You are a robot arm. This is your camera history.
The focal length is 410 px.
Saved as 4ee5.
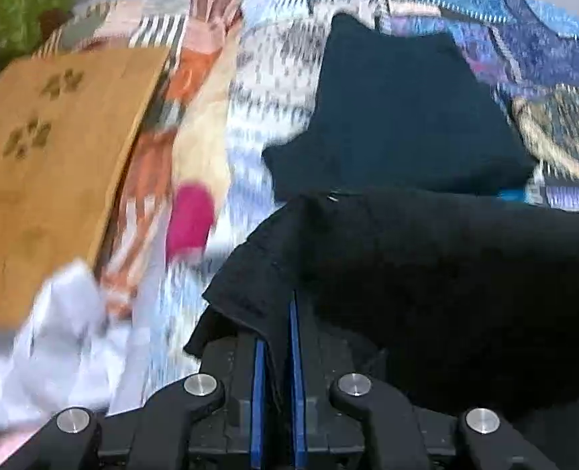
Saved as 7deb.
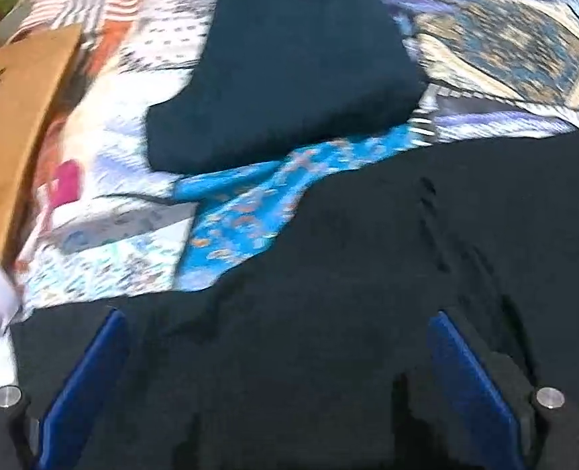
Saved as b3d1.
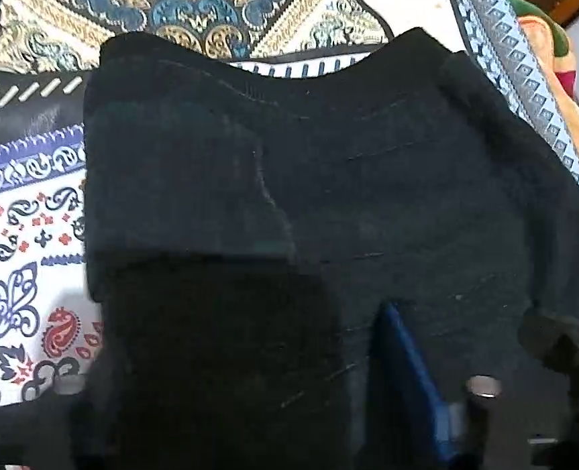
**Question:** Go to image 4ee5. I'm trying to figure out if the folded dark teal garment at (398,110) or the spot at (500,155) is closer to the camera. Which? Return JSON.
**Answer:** {"estimate": "spot at (500,155)"}

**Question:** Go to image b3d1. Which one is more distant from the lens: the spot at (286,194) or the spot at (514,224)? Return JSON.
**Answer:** {"estimate": "spot at (514,224)"}

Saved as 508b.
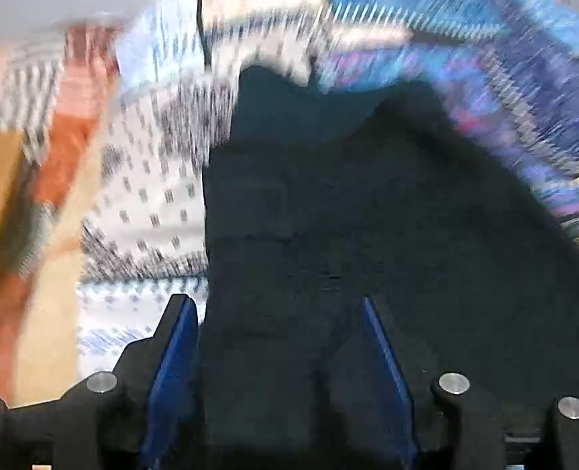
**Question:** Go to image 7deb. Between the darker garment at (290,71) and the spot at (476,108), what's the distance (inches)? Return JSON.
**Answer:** {"estimate_in": 6.8}

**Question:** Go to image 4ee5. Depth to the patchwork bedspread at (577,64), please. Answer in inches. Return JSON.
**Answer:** {"estimate_in": 19.4}

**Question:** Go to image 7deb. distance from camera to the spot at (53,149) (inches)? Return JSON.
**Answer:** {"estimate_in": 17.8}

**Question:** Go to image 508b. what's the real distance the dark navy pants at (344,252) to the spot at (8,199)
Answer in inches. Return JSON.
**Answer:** {"estimate_in": 13.6}

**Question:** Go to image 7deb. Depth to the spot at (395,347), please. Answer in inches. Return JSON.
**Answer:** {"estimate_in": 7.2}

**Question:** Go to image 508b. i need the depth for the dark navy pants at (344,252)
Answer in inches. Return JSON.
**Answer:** {"estimate_in": 9.0}

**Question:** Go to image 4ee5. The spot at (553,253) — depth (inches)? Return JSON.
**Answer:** {"estimate_in": 4.6}

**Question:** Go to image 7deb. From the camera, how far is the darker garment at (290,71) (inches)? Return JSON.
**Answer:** {"estimate_in": 14.0}

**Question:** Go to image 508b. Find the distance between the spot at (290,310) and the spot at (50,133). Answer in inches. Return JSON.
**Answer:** {"estimate_in": 18.3}

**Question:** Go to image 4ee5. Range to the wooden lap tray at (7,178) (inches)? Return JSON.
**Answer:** {"estimate_in": 16.4}

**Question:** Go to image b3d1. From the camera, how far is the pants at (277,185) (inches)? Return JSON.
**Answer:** {"estimate_in": 5.3}

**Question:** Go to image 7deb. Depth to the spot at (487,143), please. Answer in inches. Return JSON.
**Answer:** {"estimate_in": 8.8}

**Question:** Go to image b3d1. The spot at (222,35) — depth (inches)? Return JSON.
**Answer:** {"estimate_in": 7.8}

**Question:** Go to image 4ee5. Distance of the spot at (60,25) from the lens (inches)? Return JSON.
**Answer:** {"estimate_in": 31.1}

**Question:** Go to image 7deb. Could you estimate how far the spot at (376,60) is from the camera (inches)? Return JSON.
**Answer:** {"estimate_in": 12.8}

